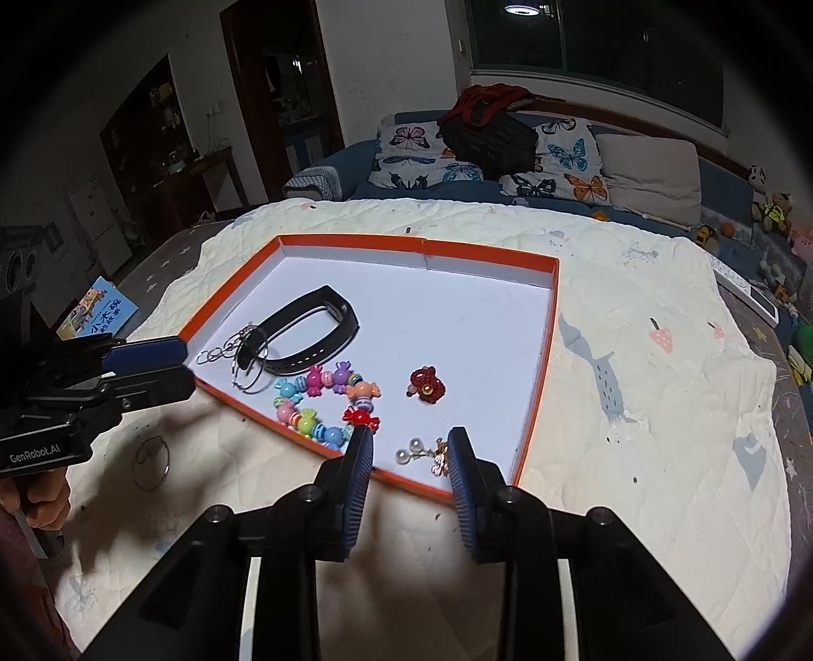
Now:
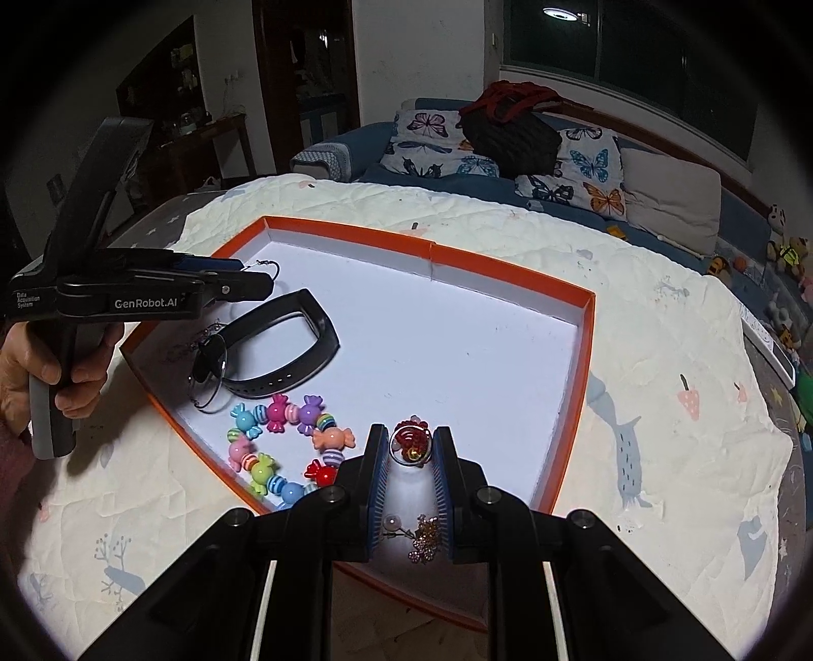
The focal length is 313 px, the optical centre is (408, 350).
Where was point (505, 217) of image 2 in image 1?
[485, 213]
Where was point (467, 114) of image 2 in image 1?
[445, 122]
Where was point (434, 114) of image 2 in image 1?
[414, 127]
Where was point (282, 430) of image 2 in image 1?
[320, 393]
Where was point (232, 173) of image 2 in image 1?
[225, 206]
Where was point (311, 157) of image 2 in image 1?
[302, 182]
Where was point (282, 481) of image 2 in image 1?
[324, 428]
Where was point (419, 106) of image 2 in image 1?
[398, 121]
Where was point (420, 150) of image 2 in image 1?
[405, 163]
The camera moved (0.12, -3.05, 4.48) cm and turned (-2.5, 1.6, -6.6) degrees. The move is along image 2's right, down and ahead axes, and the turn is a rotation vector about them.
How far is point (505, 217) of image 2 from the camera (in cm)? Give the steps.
In image 1: (485, 213)
Lens distortion: too large to triangulate
Depth: about 29.4 cm
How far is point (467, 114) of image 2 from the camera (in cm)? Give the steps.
In image 1: (445, 122)
Lens distortion: too large to triangulate
Depth: about 119.0 cm
